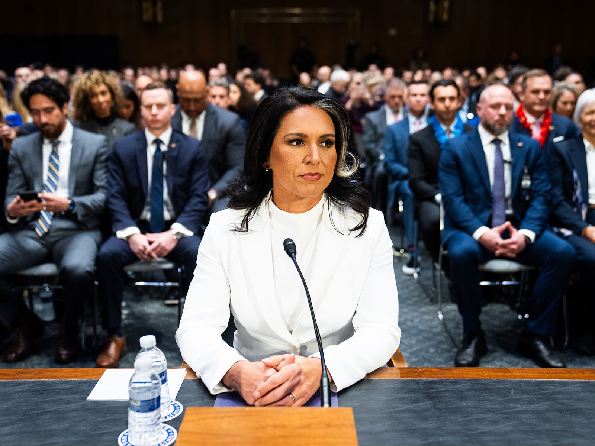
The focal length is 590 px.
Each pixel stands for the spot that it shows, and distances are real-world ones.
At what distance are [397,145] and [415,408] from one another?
389 centimetres

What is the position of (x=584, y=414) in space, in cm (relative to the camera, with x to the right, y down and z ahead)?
(60, 40, 124)

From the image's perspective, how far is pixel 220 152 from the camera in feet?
14.0

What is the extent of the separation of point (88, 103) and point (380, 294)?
321 centimetres

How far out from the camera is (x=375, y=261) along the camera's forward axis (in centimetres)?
169

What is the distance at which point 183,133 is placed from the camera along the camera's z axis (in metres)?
3.60

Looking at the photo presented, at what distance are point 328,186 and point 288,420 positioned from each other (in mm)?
805

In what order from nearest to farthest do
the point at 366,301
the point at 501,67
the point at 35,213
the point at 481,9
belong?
1. the point at 366,301
2. the point at 35,213
3. the point at 501,67
4. the point at 481,9

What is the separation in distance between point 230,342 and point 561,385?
1053 mm

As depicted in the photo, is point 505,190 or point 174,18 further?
point 174,18

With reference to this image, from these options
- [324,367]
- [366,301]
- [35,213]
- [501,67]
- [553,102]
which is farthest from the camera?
[501,67]

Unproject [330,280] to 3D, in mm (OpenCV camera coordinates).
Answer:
(94, 161, 1660)

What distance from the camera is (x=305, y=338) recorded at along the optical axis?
1645 mm

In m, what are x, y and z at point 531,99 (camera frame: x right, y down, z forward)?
(1.65, -0.87, 4.16)

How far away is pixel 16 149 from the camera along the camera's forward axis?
344 cm

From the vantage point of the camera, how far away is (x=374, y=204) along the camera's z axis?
5.88 metres

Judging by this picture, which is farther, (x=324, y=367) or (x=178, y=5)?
(x=178, y=5)

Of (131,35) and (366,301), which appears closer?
(366,301)

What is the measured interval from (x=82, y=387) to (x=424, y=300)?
3.12 m

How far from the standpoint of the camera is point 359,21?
15.2 m

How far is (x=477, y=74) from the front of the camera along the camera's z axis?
32.0 ft

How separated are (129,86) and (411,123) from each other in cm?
240

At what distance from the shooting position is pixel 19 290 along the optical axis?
141 inches
